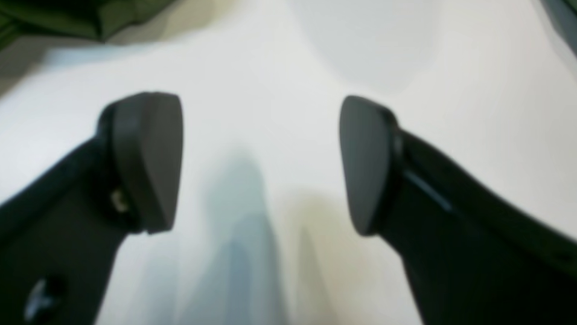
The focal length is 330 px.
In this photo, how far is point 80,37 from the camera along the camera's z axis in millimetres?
176

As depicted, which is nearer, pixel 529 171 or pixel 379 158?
pixel 379 158

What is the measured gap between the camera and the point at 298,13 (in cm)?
19.0

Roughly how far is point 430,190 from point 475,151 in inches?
4.64

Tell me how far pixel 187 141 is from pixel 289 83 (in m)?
0.061

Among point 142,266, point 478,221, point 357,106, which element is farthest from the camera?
point 142,266

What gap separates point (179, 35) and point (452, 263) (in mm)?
172

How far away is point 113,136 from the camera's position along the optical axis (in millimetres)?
71

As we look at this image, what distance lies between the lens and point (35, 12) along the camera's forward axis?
163 mm

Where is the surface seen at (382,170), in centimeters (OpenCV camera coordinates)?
(2.2, 0.2, 8.0)

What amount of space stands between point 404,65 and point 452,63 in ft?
0.086

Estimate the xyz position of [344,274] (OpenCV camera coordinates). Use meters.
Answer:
(0.024, 0.048, 0.150)

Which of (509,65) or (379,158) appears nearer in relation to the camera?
(379,158)

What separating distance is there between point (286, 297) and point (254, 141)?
7.3cm

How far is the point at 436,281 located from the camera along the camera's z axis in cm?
7.3

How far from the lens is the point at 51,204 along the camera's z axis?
2.37 inches

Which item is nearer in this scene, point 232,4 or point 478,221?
point 478,221

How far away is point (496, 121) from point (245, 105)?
128 mm

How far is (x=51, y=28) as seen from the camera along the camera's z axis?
0.167m

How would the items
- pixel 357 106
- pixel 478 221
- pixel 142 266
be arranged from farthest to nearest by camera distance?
pixel 142 266 > pixel 357 106 > pixel 478 221

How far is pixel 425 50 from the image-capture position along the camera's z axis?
7.35 inches

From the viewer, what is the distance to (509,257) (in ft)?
0.188

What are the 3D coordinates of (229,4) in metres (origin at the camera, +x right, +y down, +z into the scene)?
(-0.035, -0.094, 0.189)
